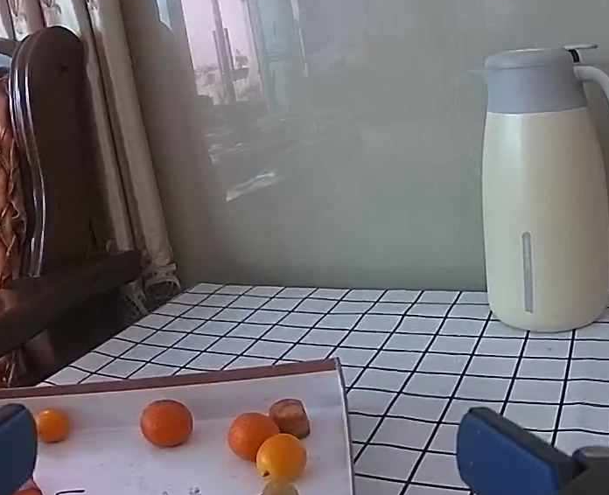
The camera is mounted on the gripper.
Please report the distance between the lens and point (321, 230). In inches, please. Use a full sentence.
Seen from the camera, point (321, 230) lies at a depth of 33.7 in.
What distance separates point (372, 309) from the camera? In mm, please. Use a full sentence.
In this image, the depth of point (372, 309) is roughly 747 mm.
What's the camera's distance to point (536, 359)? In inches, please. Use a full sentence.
The range from the camera to point (536, 359) is 22.5 in.
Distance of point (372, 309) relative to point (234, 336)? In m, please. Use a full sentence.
Between point (234, 336) and point (372, 309), the distance is 0.160 m.
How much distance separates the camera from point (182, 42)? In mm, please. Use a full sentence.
Along the camera's viewing axis, point (182, 42) is 866 mm out.
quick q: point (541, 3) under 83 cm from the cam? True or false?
True
